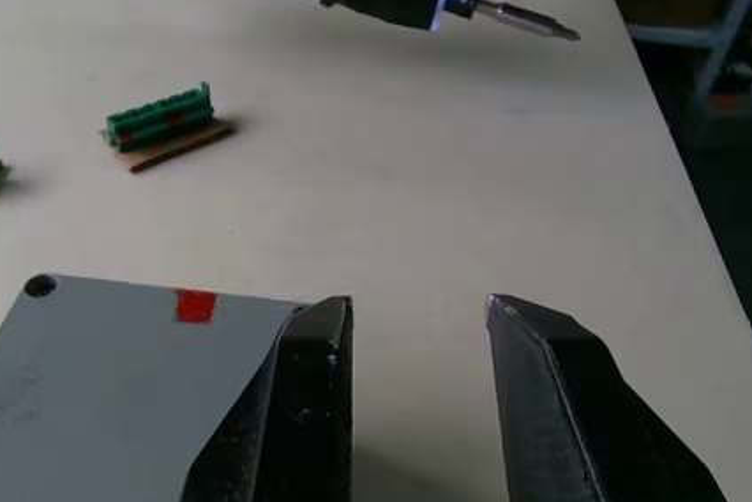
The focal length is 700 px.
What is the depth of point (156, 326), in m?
0.164
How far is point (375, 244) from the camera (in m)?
0.269
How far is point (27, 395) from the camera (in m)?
0.149
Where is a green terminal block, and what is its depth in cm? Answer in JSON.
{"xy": [145, 124], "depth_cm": 29.0}
